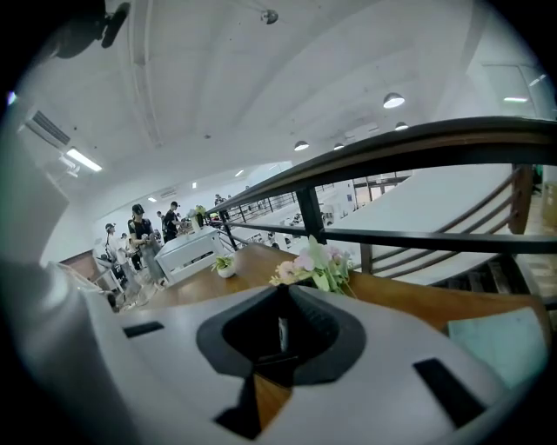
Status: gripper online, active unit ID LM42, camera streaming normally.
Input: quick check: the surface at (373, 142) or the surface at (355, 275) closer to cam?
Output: surface at (373, 142)
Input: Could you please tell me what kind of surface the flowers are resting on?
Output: A brown wooden surface.
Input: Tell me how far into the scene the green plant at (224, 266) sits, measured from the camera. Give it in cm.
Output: 42.1
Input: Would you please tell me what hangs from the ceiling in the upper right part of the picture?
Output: Dome-shaped ceiling lights.
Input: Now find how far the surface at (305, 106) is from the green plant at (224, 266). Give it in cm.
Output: 482.0
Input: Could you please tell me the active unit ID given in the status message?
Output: The active unit ID is LM42.
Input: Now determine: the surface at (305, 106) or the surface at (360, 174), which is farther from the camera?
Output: surface at (305, 106)
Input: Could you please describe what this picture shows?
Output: A fisheye view from a gripper shows a wooden surface with flowers and a small potted plant beside a dark railing, with several people standing in a bright white room in the background.
